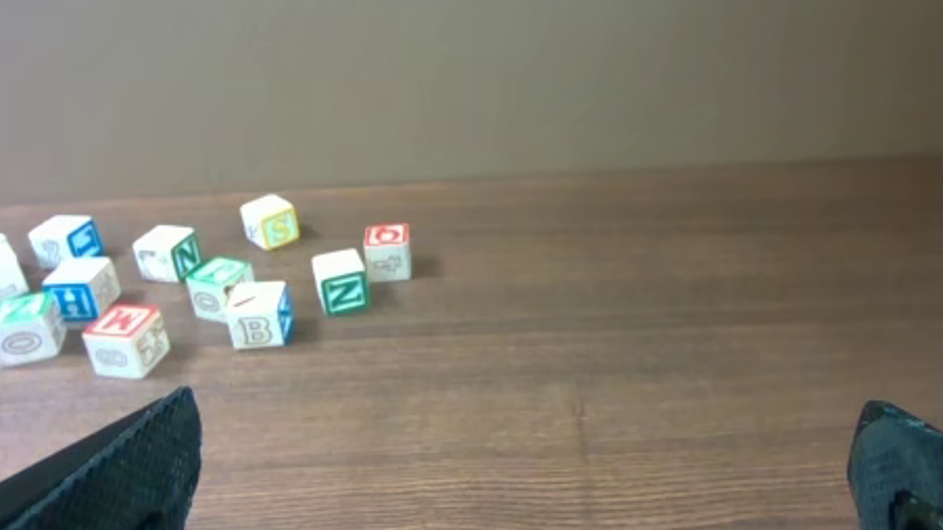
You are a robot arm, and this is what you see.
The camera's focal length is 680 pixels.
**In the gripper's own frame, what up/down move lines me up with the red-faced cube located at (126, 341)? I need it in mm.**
167 millimeters down

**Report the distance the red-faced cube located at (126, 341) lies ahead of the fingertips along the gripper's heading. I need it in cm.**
24 centimeters

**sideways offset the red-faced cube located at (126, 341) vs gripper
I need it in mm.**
228 millimeters to the left

